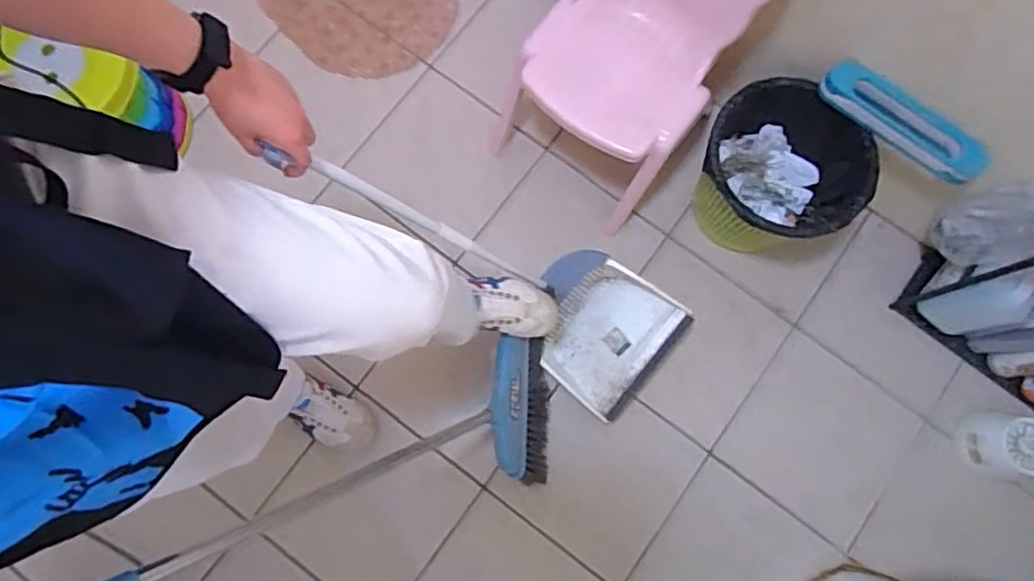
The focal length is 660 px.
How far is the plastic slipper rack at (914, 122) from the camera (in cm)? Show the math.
Endpoints: (826, 71), (981, 174)
True size ~ 28.8 cm
Size in the image = sqrt((981 - 826)**2 + (174 - 71)**2) = 186 px
Distance = focal length * true size / size in the image = 660 * 28.8 / 186 = 102.2 cm
